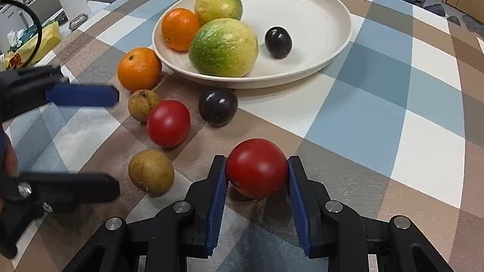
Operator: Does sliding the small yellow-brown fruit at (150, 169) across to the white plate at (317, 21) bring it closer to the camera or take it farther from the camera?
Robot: farther
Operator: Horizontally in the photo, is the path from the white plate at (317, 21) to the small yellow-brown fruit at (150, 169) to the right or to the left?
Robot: left
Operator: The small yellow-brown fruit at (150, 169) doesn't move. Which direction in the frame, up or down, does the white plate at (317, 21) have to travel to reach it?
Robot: down
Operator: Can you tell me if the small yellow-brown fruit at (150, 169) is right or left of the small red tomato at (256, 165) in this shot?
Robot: left
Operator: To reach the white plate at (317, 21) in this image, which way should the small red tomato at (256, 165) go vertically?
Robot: up
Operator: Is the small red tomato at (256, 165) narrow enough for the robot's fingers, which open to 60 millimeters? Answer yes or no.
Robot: Yes.
